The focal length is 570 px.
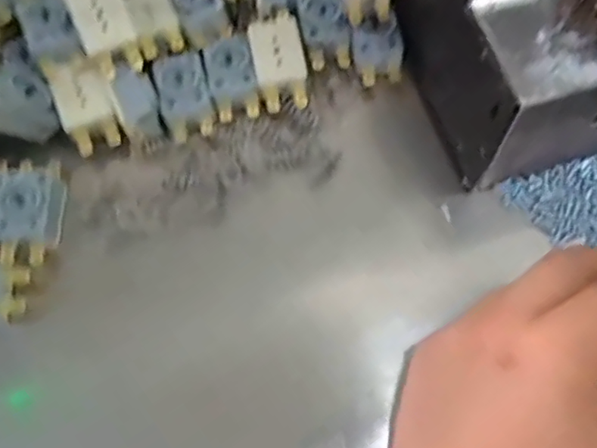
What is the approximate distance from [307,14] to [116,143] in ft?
0.414

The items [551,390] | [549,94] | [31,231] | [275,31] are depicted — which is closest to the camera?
[551,390]

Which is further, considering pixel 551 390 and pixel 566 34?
pixel 566 34

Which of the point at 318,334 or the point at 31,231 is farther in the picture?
the point at 318,334

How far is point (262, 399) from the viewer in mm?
419

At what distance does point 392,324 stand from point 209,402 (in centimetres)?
15.2

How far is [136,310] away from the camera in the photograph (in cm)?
40.0

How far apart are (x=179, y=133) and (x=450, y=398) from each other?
192 mm

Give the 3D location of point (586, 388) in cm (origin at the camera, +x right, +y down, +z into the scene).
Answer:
(9.2, 5.2, 18.0)

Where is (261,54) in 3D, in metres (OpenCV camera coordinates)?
(-0.020, -0.091, 0.310)

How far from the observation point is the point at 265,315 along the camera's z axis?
0.442 metres

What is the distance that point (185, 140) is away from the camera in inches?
12.18

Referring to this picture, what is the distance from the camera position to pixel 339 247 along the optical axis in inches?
18.00

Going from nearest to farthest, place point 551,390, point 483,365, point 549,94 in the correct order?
point 551,390 < point 483,365 < point 549,94

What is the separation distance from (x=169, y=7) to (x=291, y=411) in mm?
285

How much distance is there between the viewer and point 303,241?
45.7cm

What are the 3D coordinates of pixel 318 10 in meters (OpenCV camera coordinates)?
(0.011, -0.119, 0.320)

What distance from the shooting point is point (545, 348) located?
183mm

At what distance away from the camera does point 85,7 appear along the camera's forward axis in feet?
0.961

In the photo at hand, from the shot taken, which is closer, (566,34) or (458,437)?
(458,437)

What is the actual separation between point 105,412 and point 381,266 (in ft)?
0.746

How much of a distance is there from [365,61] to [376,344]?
0.229m

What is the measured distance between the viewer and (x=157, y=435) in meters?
0.368
